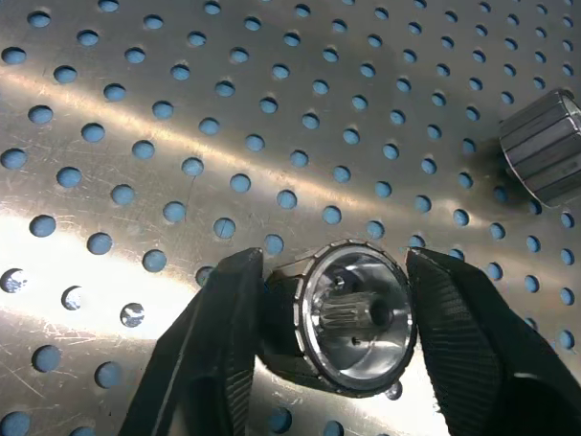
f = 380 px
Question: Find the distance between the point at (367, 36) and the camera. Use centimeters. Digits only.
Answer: 17.8

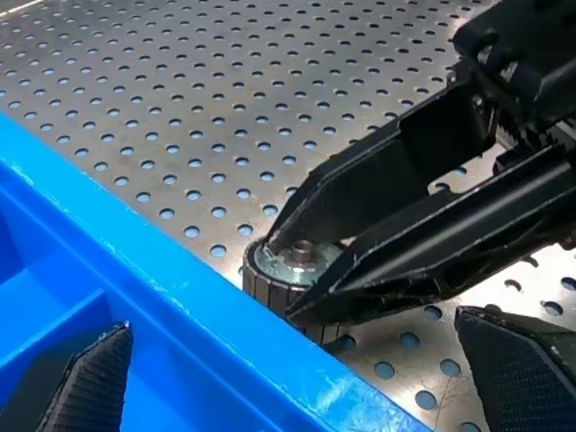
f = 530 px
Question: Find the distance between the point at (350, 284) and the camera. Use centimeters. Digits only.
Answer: 13.2

